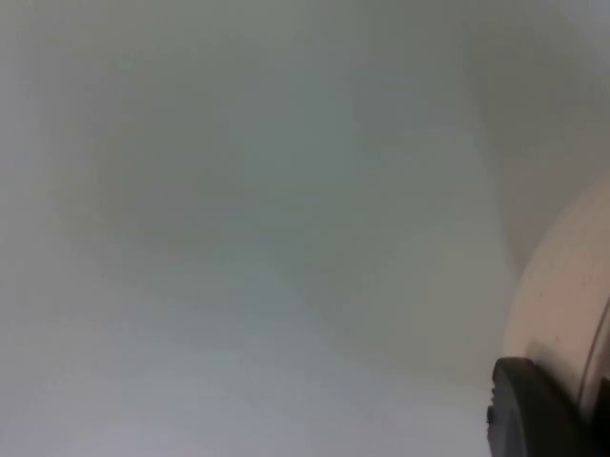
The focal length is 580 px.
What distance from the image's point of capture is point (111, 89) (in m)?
0.209

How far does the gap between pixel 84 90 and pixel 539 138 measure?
16.5 cm

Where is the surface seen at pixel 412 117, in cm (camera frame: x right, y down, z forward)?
(3.8, -4.4, 21.3)

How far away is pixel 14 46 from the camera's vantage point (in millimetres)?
207

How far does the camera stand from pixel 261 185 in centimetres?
21.4

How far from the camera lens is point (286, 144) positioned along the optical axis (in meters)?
0.212

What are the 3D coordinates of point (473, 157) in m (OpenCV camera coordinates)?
(0.060, -0.030, 0.215)

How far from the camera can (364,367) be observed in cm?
22.1

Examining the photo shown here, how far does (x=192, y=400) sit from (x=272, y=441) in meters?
0.034

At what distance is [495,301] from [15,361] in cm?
17.9

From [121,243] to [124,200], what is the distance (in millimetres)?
16

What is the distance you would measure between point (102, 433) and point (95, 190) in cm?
9.1

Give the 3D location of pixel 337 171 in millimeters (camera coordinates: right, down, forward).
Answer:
(11, -25, 214)

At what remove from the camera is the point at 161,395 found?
221mm

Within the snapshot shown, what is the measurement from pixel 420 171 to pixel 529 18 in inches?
2.59

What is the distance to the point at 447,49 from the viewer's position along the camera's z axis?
211 mm

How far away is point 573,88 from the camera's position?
0.213 m

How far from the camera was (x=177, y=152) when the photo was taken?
21.2 centimetres
